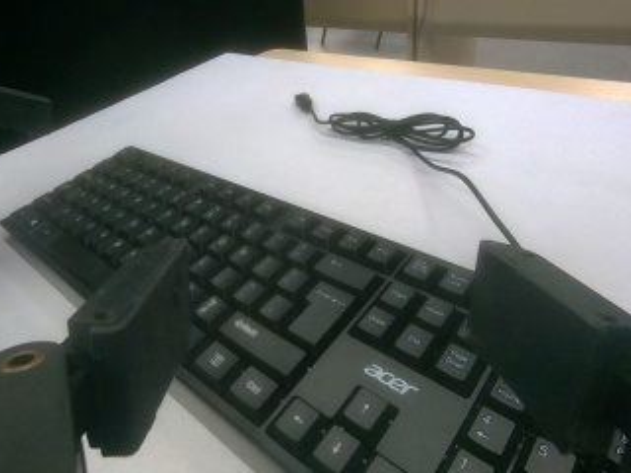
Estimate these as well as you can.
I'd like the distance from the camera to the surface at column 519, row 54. About 1862mm.
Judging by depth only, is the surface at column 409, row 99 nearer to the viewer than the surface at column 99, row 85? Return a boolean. True
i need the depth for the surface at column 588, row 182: About 297mm.
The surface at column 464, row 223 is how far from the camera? About 277mm.
